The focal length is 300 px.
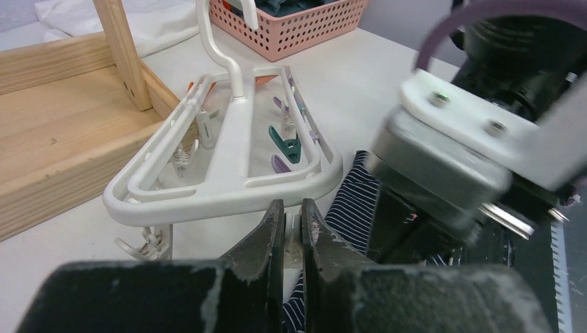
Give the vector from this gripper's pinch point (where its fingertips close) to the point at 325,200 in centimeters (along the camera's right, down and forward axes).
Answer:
(3.5, 2.2, 21.1)

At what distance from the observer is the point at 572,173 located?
87 mm

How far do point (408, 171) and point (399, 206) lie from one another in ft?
0.19

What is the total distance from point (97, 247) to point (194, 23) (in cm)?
43.4

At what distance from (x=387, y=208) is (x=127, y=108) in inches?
15.16

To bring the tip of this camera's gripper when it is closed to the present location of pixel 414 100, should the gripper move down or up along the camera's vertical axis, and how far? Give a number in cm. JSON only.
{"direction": "up", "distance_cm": 4.0}

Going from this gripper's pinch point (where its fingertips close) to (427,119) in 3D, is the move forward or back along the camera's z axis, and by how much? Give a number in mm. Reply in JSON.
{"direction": "back", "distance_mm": 53}

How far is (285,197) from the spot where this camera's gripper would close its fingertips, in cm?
1.1

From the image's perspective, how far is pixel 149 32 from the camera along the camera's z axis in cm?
49.5

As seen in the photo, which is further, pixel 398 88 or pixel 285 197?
pixel 398 88

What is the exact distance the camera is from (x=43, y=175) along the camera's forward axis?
272 millimetres

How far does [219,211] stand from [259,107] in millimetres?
315

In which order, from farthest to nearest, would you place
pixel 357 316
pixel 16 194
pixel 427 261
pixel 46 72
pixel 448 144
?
1. pixel 46 72
2. pixel 16 194
3. pixel 427 261
4. pixel 448 144
5. pixel 357 316

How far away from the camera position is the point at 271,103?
463 mm

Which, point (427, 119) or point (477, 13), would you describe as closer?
point (427, 119)

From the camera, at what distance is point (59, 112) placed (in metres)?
0.38

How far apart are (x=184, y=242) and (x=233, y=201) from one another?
0.18m

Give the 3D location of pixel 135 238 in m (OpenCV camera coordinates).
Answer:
(-0.165, 0.072, 0.300)

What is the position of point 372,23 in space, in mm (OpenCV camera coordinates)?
(178, -342, 710)

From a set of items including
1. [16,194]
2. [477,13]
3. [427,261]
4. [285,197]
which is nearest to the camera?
[477,13]

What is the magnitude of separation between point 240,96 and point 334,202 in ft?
0.52

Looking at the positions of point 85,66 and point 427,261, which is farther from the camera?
point 85,66

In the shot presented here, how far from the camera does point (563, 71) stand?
0.446ft

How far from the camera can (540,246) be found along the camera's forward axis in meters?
0.36

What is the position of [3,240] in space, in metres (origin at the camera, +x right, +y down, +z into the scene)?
(-0.279, 0.069, 0.281)

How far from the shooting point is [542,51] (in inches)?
5.03

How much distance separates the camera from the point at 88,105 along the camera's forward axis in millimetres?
398
